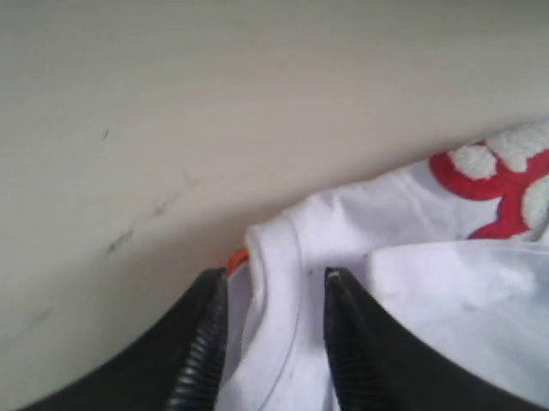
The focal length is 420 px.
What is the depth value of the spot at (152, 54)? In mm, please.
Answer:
Looks like 222 mm.
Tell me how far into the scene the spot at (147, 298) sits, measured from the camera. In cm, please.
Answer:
About 20.1 cm.
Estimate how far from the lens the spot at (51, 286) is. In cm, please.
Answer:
19.6 cm, roughly.
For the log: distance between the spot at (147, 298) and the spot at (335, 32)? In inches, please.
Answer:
Looks like 6.8 in.
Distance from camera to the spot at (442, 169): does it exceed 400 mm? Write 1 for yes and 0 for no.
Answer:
0
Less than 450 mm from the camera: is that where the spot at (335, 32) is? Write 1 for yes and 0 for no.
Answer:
1
